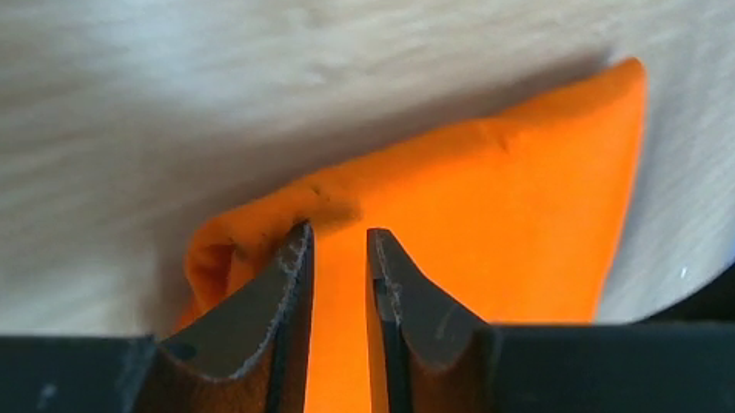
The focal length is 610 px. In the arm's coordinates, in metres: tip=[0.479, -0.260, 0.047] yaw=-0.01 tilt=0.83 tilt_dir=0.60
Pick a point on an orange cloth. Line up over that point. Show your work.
Orange cloth: at (506, 205)
Spot straight below the gripper: (321, 220)
Gap right in the image ≈ 0.082 m
Gap up in the image ≈ -0.025 m (measured parallel to the ground, though from here the point appears above the landing spot)
Image right, in the arm's axes = (cos(yaw), sin(yaw)) = (cos(-0.01), sin(-0.01)) = (1.000, -0.010)
Image up, in the arm's axes = (-sin(yaw), cos(yaw)) = (0.010, 1.000)
Move = gap right × image right + gap up × image up = 0.082 × (1.000, -0.010) + (-0.025) × (0.010, 1.000) = (0.082, -0.026) m
New position = tip + move = (0.479, -0.260) + (0.082, -0.026) = (0.561, -0.286) m
Length of the move = √(0.082² + (-0.026)²) = 0.086 m
Already lined up (within 0.02 m)? 0.086 ≥ 0.02, so no
